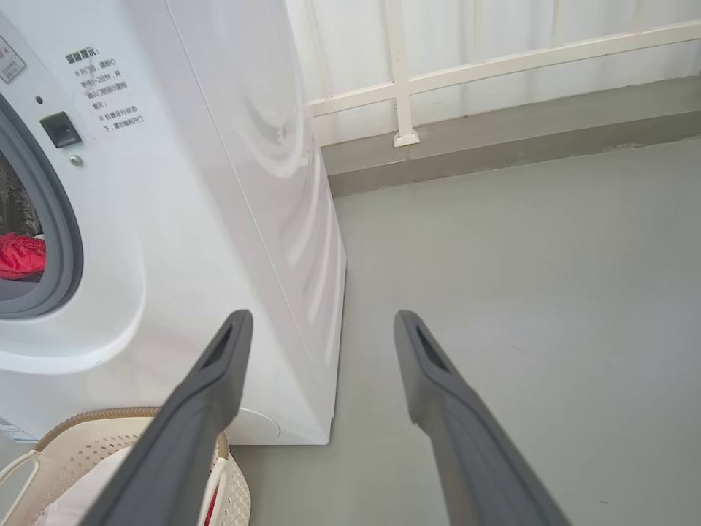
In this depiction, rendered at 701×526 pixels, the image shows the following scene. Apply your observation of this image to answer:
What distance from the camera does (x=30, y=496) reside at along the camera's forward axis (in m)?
0.383

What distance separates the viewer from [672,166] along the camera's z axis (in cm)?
93.9

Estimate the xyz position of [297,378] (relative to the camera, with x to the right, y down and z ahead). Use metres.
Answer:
(-0.061, 0.133, 0.394)

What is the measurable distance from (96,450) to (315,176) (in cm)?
55.5

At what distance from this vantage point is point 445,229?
904 millimetres

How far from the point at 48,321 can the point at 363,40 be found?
42.19 inches

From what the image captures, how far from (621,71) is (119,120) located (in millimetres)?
1473

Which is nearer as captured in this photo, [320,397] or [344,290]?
[320,397]

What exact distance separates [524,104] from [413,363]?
138.9cm

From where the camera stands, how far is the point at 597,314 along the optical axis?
624mm

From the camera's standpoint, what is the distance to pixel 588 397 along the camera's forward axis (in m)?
0.512

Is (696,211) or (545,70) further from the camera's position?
(545,70)

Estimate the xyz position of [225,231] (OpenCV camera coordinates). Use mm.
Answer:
(-100, -25, 277)

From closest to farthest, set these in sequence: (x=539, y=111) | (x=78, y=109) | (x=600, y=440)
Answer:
(x=78, y=109), (x=600, y=440), (x=539, y=111)

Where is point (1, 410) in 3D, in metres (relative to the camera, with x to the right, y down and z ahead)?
(-0.560, 0.236, 0.485)

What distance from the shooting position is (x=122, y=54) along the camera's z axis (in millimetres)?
203

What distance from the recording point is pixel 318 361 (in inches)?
19.30

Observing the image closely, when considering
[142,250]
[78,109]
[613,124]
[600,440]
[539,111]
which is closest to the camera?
[78,109]

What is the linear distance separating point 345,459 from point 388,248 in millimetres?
514

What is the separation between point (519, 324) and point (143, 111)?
0.624m

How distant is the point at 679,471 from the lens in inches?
16.54

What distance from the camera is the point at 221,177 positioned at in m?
0.279

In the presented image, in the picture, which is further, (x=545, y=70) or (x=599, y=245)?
(x=545, y=70)
